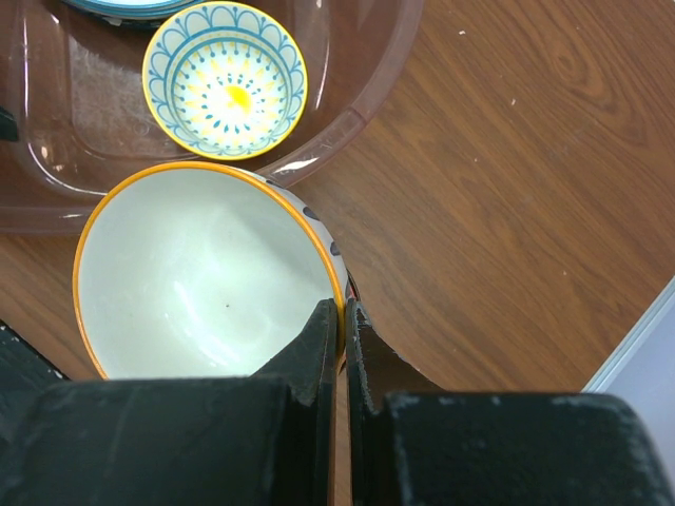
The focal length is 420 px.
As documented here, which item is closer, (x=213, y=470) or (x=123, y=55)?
(x=213, y=470)

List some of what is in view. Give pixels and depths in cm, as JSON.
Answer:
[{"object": "white-inside patterned bowl", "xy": [200, 279], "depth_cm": 19.5}]

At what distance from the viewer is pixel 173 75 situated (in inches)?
12.91

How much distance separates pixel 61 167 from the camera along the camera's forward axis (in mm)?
340

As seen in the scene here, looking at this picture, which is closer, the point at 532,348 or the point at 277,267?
the point at 277,267

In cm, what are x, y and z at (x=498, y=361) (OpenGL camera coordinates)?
(15.2, -10.1, -41.3)

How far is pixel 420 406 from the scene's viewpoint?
33mm

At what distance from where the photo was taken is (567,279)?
0.427 metres

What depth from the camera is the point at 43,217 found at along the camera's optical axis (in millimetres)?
197

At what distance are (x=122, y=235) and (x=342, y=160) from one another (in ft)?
0.814

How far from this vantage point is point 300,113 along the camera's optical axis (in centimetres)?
31.7

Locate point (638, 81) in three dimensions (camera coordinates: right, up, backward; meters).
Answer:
(0.318, 0.193, -0.445)

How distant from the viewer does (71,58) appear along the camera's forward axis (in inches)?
13.47

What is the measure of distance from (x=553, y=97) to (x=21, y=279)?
20.58 inches

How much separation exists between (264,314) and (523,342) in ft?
1.038

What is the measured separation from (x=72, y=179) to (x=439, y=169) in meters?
0.325

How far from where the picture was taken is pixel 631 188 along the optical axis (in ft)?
1.452

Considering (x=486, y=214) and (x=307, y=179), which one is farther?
(x=486, y=214)
